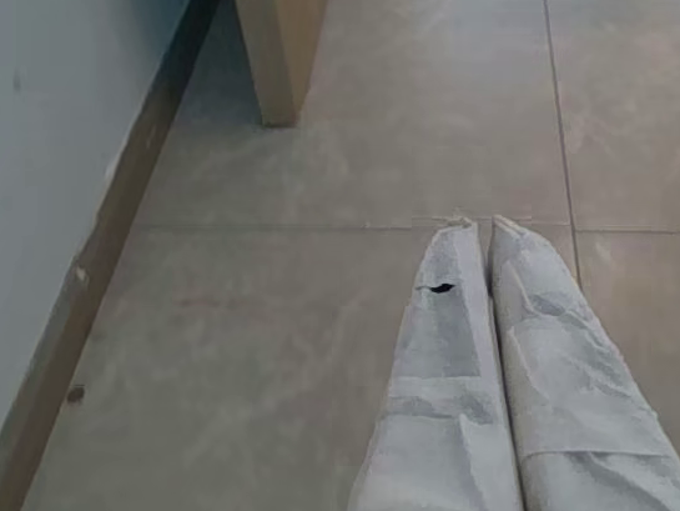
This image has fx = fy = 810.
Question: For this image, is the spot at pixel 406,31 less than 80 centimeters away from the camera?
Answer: No

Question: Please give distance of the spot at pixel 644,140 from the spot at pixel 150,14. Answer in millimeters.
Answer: 749 millimeters or so.

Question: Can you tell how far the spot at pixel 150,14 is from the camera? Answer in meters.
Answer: Depth: 1.231 meters.

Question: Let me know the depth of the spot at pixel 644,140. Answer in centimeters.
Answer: Close to 116.9 centimeters.

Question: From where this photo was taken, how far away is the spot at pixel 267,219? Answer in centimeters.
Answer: Somewhere near 112.3 centimeters.

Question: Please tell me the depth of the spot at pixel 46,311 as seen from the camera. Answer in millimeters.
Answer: It's 935 millimeters away.

